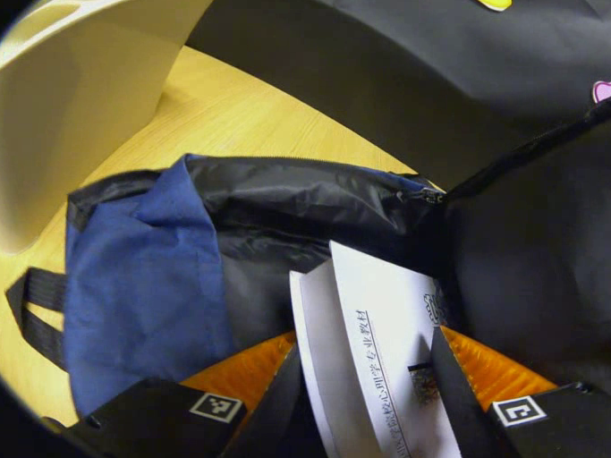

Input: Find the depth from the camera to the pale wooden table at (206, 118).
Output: ~28.9 centimeters
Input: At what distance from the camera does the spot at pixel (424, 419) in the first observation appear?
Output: ~9.6 centimeters
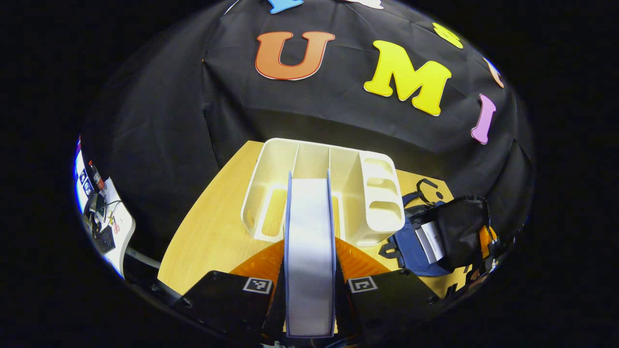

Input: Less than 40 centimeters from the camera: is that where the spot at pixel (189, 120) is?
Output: No
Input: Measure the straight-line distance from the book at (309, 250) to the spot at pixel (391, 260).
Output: ~39.2 centimeters
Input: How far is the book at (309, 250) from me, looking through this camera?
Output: ~10.5 centimeters
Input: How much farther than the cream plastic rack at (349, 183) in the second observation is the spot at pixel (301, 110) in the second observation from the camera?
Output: ~10.8 centimeters
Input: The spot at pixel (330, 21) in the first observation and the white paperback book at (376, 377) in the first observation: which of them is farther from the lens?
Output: The spot at pixel (330, 21) in the first observation
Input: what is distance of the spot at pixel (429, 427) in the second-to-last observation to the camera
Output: ~9.4 centimeters
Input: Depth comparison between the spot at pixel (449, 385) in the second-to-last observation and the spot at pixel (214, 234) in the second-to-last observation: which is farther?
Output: The spot at pixel (214, 234) in the second-to-last observation
